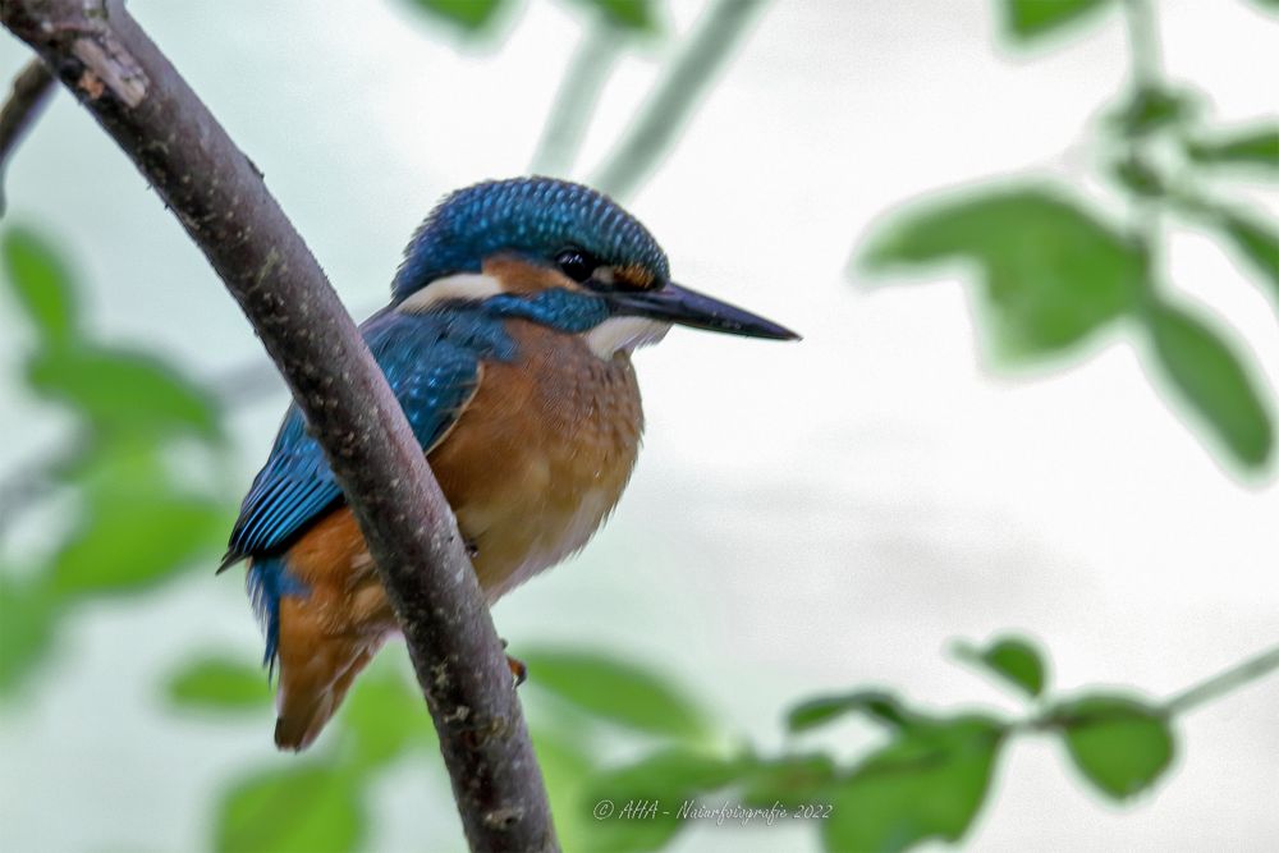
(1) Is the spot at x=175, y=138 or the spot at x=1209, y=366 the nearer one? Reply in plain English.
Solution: the spot at x=175, y=138
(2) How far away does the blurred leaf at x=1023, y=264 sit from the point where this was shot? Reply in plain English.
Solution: It's roughly 48.4 cm from the lens.
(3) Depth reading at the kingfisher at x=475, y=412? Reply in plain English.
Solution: The kingfisher at x=475, y=412 sits about 53.8 cm away.
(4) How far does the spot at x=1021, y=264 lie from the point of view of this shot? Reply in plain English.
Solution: The depth is 48.4 cm.
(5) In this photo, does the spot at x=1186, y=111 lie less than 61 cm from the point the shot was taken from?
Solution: yes
